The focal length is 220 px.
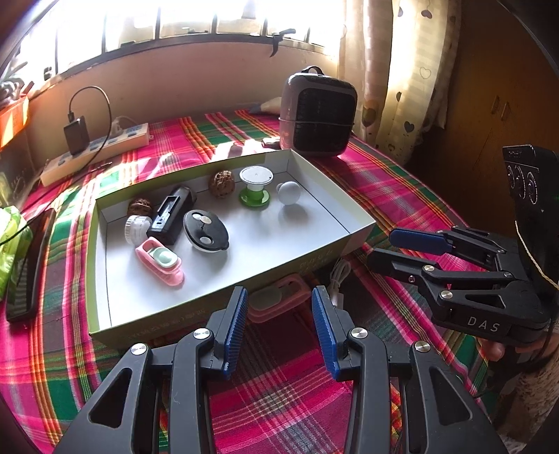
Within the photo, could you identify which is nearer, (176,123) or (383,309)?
(383,309)

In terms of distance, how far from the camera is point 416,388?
0.156ft

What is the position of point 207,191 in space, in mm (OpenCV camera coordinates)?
(-82, -52, 231)

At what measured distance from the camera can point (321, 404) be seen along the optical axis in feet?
0.360

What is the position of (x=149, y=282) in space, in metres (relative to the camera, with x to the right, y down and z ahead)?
(-0.106, 0.037, 0.150)

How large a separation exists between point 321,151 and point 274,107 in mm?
233

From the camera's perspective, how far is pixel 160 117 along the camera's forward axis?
0.412m

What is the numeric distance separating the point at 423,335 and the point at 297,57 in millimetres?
685

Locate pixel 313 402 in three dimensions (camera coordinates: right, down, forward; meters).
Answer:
(0.023, 0.109, 0.111)

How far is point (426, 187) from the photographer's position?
1.118 feet

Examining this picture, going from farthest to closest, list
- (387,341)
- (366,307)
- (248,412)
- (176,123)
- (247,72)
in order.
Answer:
(247,72)
(176,123)
(366,307)
(387,341)
(248,412)

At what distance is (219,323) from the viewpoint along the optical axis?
0.279ft

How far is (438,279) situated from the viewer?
0.098 m

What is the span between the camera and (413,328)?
0.153m

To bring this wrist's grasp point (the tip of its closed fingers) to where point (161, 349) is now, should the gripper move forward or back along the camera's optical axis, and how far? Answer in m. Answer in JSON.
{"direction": "back", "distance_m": 0.061}

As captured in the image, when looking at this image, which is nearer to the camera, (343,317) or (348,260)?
(343,317)

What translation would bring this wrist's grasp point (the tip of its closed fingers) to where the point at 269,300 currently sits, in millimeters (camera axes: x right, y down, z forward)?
(-6, 7, 6)

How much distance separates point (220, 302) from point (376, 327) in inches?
4.87

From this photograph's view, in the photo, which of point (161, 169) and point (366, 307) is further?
point (161, 169)

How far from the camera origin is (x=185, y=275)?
0.161 meters

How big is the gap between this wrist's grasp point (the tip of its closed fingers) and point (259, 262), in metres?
0.054

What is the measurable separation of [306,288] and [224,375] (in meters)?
0.095

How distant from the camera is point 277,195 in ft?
0.759

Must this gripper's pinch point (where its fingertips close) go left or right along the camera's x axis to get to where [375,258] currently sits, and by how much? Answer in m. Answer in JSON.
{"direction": "right", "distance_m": 0.068}

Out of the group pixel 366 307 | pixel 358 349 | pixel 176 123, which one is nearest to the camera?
pixel 358 349

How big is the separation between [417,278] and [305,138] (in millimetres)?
248

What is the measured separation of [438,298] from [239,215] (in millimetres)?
185
